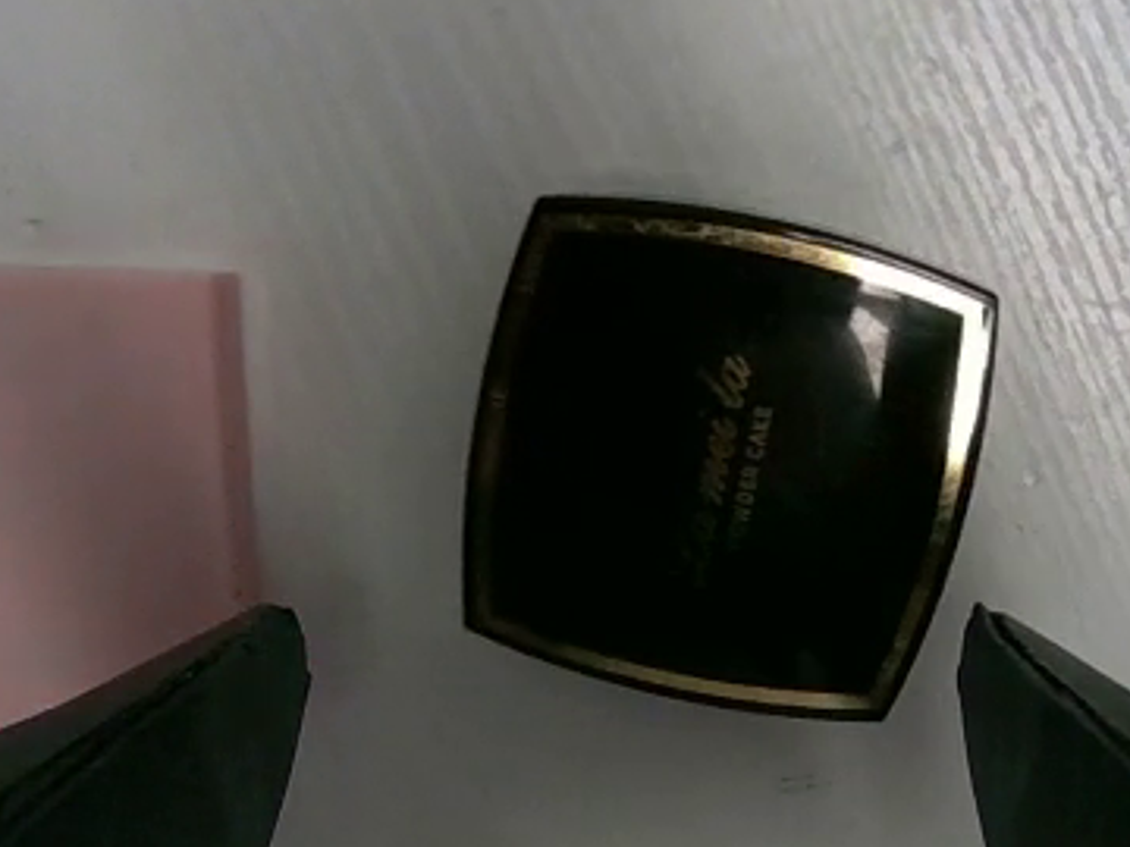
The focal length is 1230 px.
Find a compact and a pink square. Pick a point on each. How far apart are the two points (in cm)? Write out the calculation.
Compact: at (732, 406), depth ≈ 16.0 cm
Pink square: at (70, 403), depth ≈ 17.9 cm
Offset across the image ≈ 9.6 cm
Depth offset = 17.9 - 16.0 = 1.9 cm
Distance = √(offset across the image² + depth offset²) = √(9.6² + 1.9²) = 9.8 cm
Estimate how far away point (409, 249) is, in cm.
17.8
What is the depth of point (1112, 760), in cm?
10.1
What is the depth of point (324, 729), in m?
0.199
